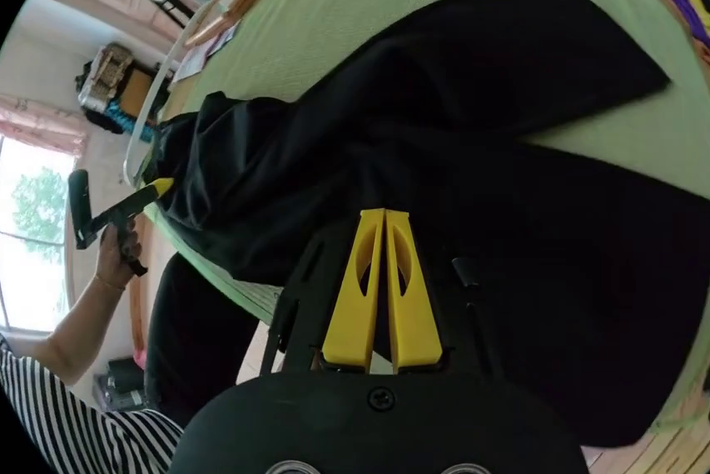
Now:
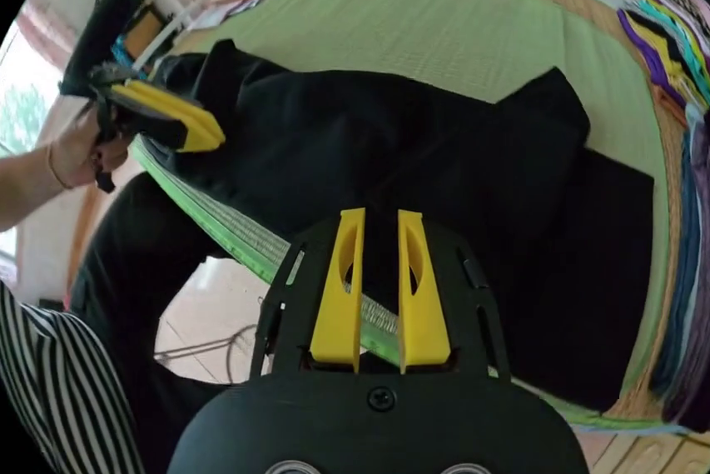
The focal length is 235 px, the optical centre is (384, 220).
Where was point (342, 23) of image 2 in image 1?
[333, 32]
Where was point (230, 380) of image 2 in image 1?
hidden
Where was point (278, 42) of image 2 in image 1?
[269, 72]
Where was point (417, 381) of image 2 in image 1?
on the gripper
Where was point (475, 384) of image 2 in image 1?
on the gripper
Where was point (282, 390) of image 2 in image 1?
on the gripper
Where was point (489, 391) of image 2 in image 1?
on the gripper
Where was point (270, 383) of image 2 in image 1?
on the gripper
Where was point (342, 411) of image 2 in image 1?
on the gripper
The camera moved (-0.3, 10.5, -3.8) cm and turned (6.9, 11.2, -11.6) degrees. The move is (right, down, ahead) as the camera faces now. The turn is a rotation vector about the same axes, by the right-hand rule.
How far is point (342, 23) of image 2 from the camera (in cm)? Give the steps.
Match in image 1: (333, 32)
Lens distortion: too large to triangulate
Depth by eye ≈ 38.8 cm
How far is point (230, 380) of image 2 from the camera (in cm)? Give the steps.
Match in image 1: hidden, so can't triangulate
Depth by eye ≈ 78.8 cm
